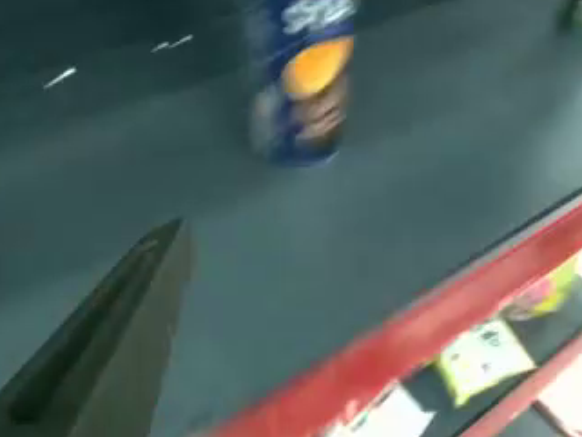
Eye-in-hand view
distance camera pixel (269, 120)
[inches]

I'd say 17.7 in.

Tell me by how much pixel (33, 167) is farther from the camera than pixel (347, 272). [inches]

Pixel (33, 167) is 3.4 in farther back.

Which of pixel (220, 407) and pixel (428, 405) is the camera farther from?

pixel (428, 405)

